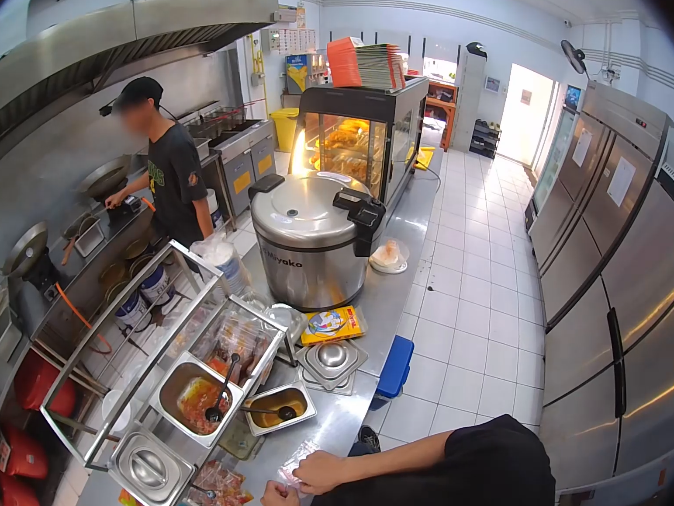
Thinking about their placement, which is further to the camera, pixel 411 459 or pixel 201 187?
pixel 201 187

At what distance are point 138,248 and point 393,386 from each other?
2237mm

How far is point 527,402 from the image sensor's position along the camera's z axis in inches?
53.34

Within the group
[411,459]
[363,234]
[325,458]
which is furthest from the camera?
[363,234]

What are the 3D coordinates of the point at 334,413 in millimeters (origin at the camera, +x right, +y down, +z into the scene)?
(-1, 465, 681)

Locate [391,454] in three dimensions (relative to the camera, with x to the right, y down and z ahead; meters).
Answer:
(0.112, 0.383, 0.400)

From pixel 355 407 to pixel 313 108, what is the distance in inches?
40.72

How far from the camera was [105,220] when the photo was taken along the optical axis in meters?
1.419

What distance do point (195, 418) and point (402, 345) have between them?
0.952 meters

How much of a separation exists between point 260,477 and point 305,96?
1265 mm

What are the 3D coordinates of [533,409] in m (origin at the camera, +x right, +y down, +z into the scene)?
(1.457, 1.102, 1.295)

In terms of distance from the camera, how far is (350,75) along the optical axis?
0.822m

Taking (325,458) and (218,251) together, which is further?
(218,251)

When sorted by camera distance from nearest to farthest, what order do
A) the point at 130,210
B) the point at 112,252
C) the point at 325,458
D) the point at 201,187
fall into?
the point at 325,458, the point at 201,187, the point at 130,210, the point at 112,252

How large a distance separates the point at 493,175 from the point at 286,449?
15.291 ft

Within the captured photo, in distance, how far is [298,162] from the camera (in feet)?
3.579

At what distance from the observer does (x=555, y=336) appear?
1.446m

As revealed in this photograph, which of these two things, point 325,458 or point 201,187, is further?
point 201,187

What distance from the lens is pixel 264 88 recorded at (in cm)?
293.9

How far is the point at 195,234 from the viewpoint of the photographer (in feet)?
3.669

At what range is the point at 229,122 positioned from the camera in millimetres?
2231

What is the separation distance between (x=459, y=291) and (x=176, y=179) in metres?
2.135

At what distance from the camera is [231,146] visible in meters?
2.152
